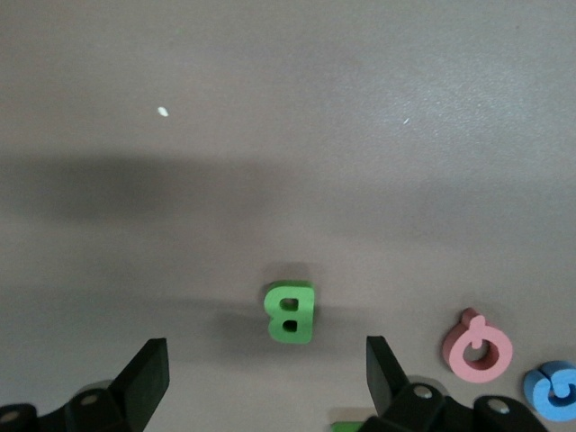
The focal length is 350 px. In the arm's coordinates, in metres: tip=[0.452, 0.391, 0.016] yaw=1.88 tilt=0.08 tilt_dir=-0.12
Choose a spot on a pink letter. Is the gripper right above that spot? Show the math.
Pink letter: at (477, 346)
Spot straight below the gripper: (269, 329)
Gap right in the picture ≈ 0.107 m
Gap up in the picture ≈ -0.011 m
Picture right, in the arm's axes = (cos(yaw), sin(yaw)) = (cos(1.88), sin(1.88)) = (-0.304, 0.953)
Picture up, in the arm's axes = (-sin(yaw), cos(yaw)) = (-0.953, -0.304)
Move = gap right × picture right + gap up × picture up = 0.107 × (-0.304, 0.953) + (-0.011) × (-0.953, -0.304) = (-0.022, 0.105) m
Target = tip + move = (0.452, 0.391) + (-0.022, 0.105) = (0.430, 0.496) m
Distance to move = √((-0.022)² + 0.105²) = 0.107 m
Lined up (within 0.02 m)? 0.107 ≥ 0.02, so no
